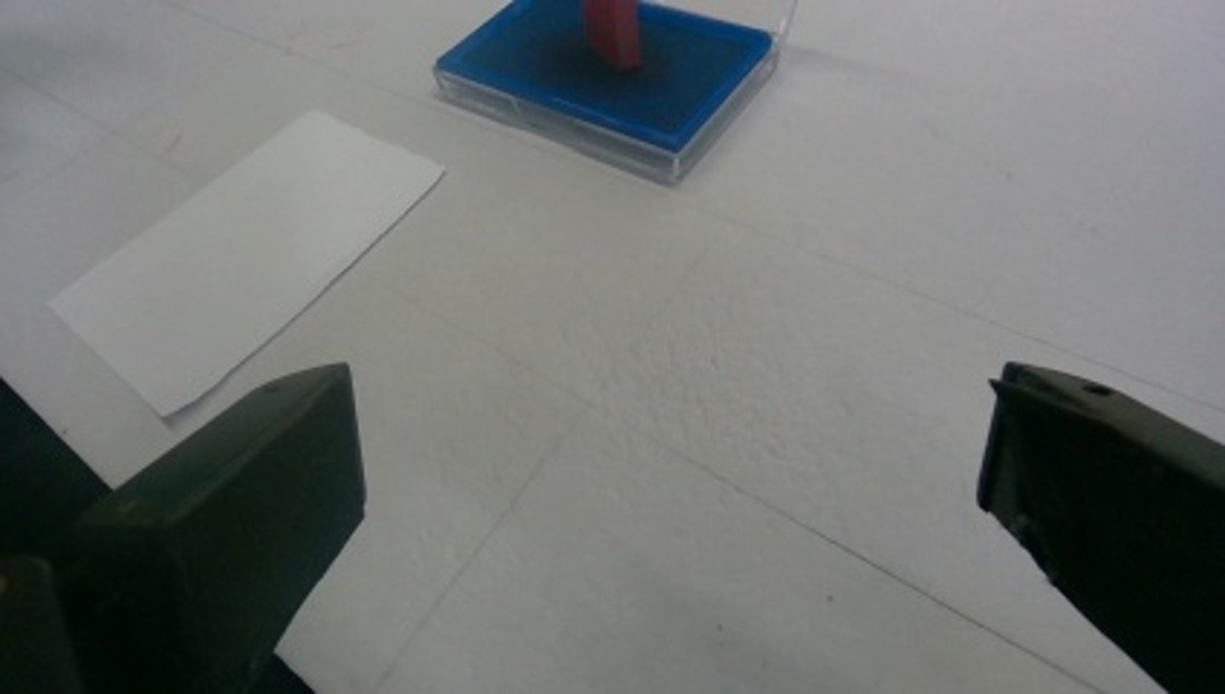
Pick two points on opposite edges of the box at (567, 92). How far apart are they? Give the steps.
Physical size ≈ 15.1 cm
Edge pixels: (437, 92), (755, 92)
Size in pixels = 755 − 437 = 318 px
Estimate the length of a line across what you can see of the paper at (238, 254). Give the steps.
Physical size ≈ 14.2 cm
Edge pixels: (108, 364), (376, 140)
Size in pixels = √((376 − 108)² + (364 − 140)²) = 349 px
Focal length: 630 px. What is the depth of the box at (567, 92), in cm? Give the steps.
Distance from the camera = focal length × physical size ÷ size in pixels = 630 × 15.1 ÷ 318 = 29.9 cm
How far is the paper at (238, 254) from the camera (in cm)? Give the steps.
Distance from the camera = focal length × physical size ÷ size in pixels = 630 × 14.2 ÷ 349 = 25.6 cm
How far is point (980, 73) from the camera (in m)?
0.273
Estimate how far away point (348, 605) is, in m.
0.176
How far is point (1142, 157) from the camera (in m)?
0.237
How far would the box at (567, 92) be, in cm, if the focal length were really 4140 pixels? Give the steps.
Distance from the camera = focal length × physical size ÷ size in pixels = 4140 × 15.1 ÷ 318 = 196.6 cm
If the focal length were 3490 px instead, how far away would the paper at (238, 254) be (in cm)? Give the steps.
Distance from the camera = focal length × physical size ÷ size in pixels = 3490 × 14.2 ÷ 349 = 142.0 cm
